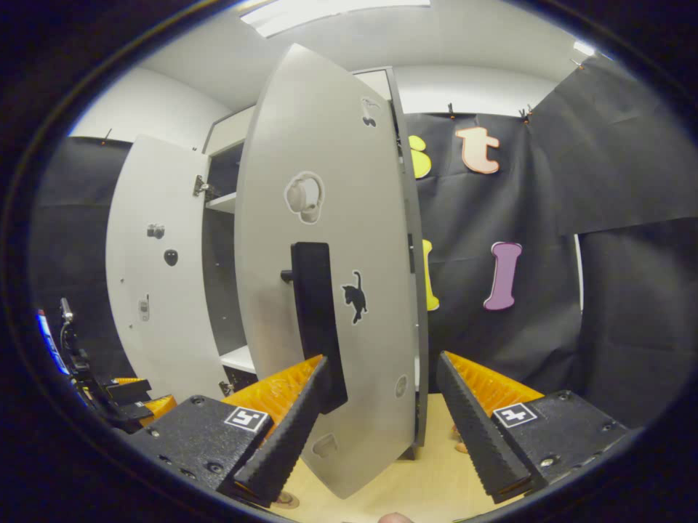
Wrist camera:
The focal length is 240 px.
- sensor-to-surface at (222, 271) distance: 0.64 metres.
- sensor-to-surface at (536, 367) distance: 0.68 metres.
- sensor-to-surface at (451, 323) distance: 0.84 metres.
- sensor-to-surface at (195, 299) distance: 0.52 metres.
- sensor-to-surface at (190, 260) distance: 0.51 metres.
